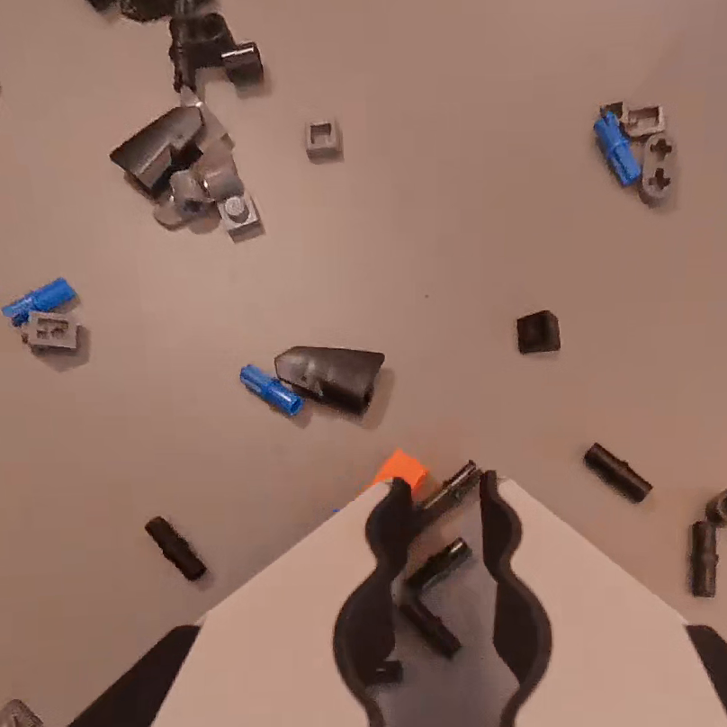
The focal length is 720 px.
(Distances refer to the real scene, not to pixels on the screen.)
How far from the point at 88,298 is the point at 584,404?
121 millimetres

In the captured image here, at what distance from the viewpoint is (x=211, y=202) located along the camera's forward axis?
0.629ft

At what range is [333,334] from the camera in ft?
0.59

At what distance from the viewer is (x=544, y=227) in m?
0.18

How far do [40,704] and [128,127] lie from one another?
140 mm

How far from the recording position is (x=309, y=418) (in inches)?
6.78

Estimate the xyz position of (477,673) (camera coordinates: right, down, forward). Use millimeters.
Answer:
(25, 66, 144)

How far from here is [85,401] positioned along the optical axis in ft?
0.60

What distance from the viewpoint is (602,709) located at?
0.07 metres

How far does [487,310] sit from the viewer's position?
174mm

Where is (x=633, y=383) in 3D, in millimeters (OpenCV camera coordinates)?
(61, 5, 162)

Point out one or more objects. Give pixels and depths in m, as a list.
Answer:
- black pin (451,486): 0.156 m

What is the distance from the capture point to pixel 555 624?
0.09m
